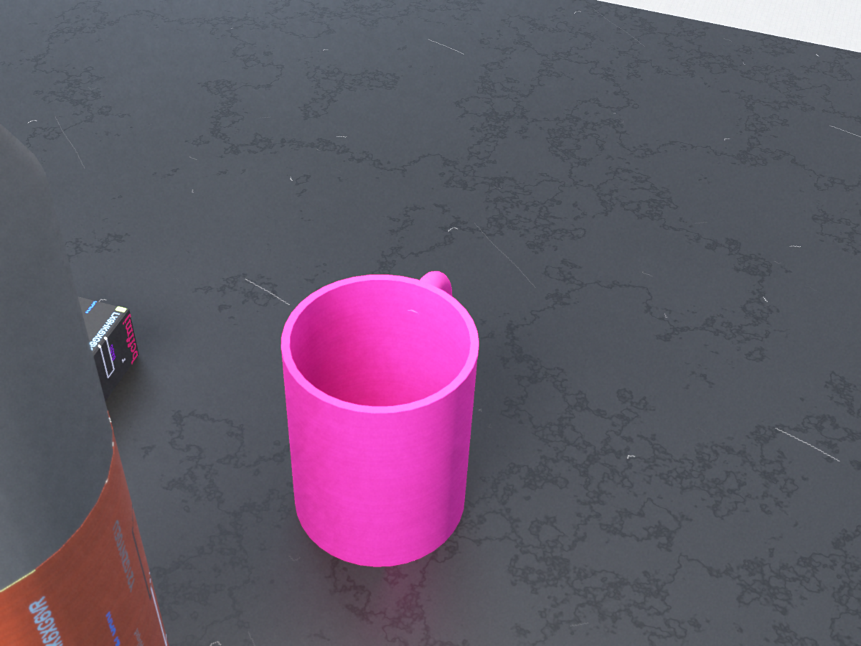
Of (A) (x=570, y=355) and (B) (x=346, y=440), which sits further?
(A) (x=570, y=355)

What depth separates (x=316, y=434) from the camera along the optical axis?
1.283ft

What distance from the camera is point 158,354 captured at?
0.518 metres

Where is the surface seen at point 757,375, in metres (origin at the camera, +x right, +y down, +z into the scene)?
(0.158, 0.026, 0.521)

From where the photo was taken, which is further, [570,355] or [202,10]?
[202,10]

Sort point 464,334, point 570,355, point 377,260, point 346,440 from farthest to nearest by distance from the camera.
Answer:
1. point 377,260
2. point 570,355
3. point 464,334
4. point 346,440

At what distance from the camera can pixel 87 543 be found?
26.5 cm

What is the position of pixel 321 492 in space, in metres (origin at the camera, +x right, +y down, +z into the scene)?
(-0.042, 0.065, 0.414)

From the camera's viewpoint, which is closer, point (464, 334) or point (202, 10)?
point (464, 334)

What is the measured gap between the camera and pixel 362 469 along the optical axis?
39.4 centimetres

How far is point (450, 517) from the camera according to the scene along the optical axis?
17.24 inches

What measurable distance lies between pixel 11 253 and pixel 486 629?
26.7 cm

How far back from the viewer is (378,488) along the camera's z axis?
0.401 m

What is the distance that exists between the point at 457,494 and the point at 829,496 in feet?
0.549

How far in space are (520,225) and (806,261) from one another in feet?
0.512

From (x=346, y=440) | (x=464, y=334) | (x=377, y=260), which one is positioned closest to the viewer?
(x=346, y=440)

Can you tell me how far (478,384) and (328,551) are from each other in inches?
4.56

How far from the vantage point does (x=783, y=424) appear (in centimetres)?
49.9

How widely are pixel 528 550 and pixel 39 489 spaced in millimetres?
248

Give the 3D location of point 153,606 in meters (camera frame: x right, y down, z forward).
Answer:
(-0.084, 0.086, 0.326)

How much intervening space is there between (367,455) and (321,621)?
77 mm

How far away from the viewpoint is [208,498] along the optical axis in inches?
18.01

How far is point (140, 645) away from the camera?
1.027ft
